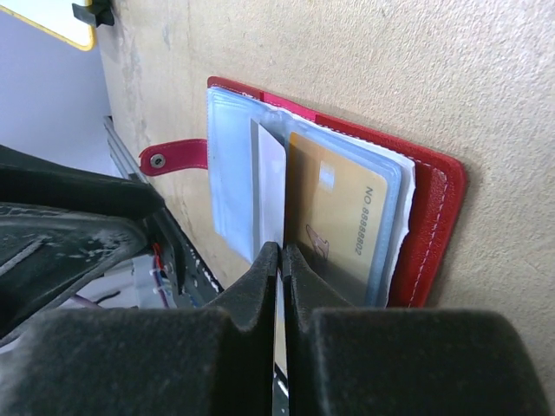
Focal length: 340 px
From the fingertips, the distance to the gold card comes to 1.6 inches.
